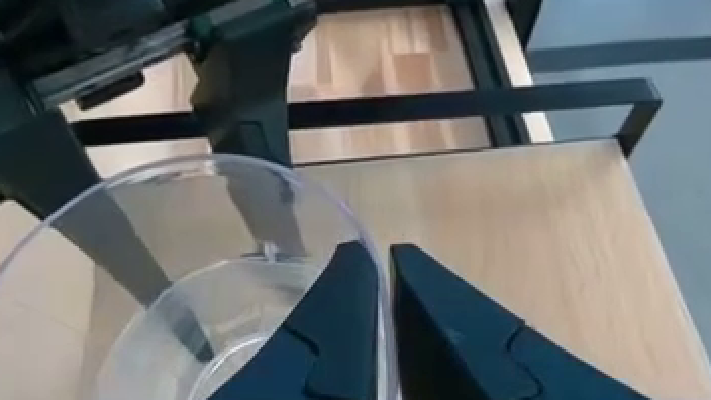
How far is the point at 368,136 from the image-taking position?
0.433m

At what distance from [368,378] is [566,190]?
0.634ft

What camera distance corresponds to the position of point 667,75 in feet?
4.991

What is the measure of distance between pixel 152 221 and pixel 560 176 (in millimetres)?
157

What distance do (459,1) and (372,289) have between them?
0.428 meters

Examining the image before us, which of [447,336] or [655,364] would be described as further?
[655,364]

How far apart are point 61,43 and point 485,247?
0.148m

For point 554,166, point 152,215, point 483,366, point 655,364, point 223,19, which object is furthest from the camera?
point 554,166

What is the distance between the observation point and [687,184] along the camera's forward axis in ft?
4.476

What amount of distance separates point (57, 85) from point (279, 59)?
0.191 ft

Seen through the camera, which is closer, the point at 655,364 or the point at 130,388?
the point at 130,388

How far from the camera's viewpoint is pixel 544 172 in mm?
245

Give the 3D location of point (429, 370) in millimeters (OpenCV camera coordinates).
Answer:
(9, 21, 83)

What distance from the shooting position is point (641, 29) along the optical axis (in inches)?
63.00

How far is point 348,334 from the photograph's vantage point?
73 mm

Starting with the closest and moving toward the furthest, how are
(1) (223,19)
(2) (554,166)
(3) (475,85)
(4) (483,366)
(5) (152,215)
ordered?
(4) (483,366) < (5) (152,215) < (1) (223,19) < (2) (554,166) < (3) (475,85)

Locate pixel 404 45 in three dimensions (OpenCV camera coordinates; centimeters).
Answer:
(3.6, -11.3, 47.6)

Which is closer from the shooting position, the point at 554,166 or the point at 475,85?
the point at 554,166

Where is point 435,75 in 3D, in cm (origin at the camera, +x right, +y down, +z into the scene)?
(5.6, -8.8, 46.1)

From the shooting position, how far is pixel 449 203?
239 mm

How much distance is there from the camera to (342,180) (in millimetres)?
243

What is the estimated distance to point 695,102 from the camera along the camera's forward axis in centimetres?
148.2

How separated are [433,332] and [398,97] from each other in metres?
0.155
